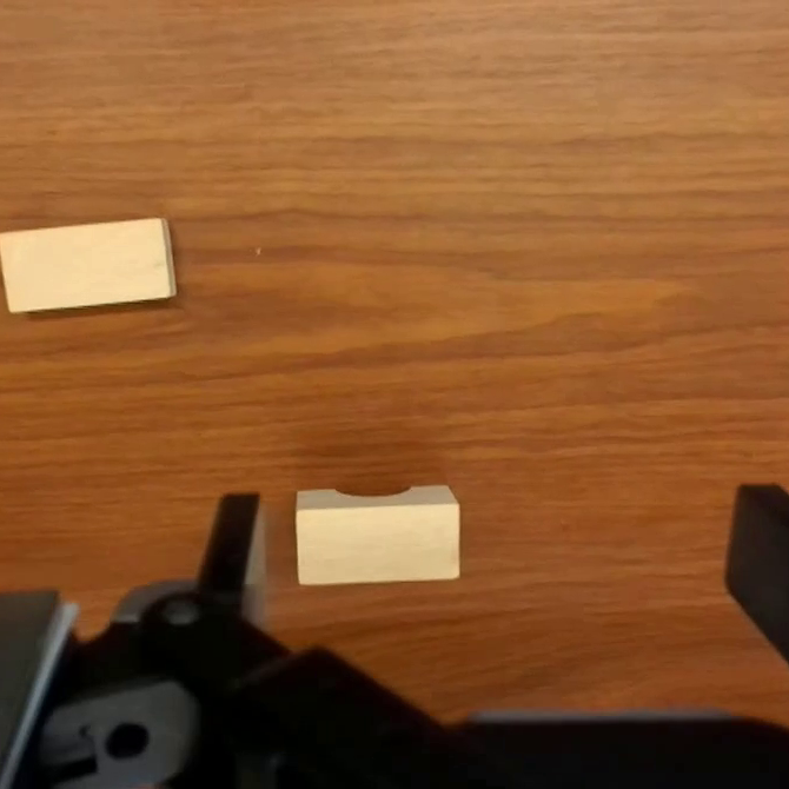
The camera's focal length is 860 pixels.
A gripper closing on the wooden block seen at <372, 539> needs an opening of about 3.2cm.
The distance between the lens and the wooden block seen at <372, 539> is 32.2cm.
